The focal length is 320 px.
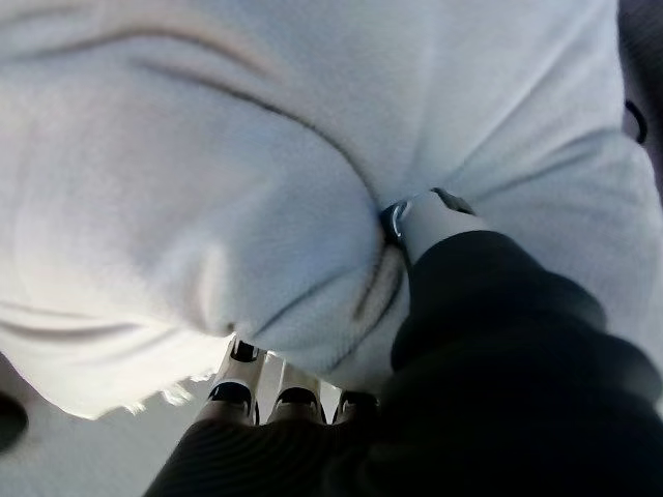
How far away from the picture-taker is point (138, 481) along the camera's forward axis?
1.150 ft

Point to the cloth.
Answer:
(206, 155)

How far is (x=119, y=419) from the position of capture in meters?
0.353

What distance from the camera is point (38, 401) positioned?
318 millimetres
